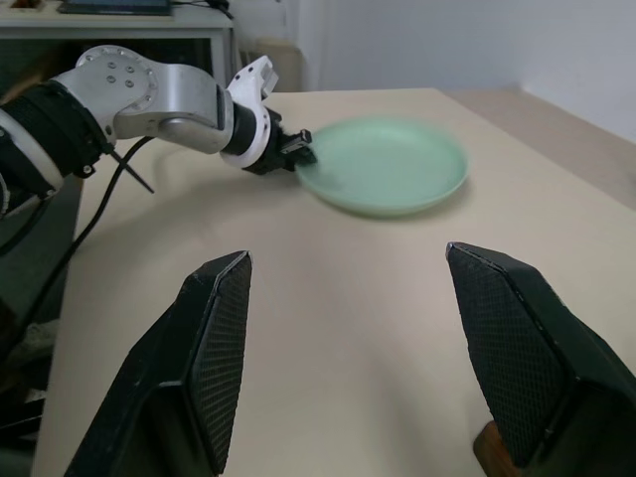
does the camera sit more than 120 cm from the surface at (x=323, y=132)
No
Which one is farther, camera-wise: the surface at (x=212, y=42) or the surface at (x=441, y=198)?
The surface at (x=212, y=42)
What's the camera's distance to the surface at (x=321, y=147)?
Around 50 cm
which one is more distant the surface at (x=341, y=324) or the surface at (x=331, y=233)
The surface at (x=331, y=233)
